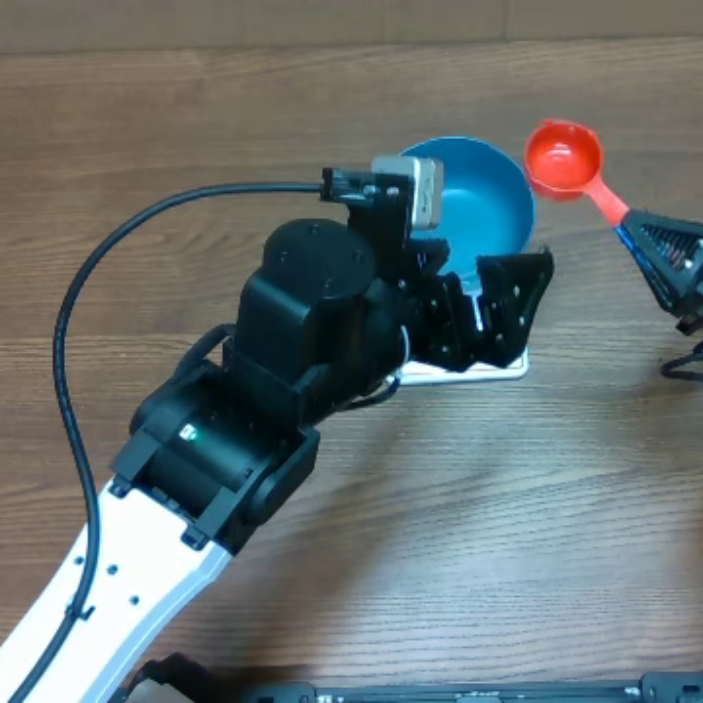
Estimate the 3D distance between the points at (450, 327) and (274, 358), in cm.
12.8
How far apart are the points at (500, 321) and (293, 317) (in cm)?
15.5
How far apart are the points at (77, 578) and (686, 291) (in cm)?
48.7
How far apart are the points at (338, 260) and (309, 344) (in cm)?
4.4
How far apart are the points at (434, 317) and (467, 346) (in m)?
0.027
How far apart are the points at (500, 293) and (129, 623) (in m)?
0.269
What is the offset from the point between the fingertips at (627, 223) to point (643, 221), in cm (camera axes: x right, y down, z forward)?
1.1, -0.1, -0.7
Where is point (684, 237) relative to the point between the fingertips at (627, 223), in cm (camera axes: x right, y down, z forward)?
4.3, 1.3, -1.4
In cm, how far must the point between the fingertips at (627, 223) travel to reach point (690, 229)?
5.0
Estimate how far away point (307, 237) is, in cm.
44.8
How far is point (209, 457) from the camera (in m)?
0.438
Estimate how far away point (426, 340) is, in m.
0.548
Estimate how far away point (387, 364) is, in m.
0.527
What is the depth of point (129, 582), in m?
0.416
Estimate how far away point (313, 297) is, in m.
0.422
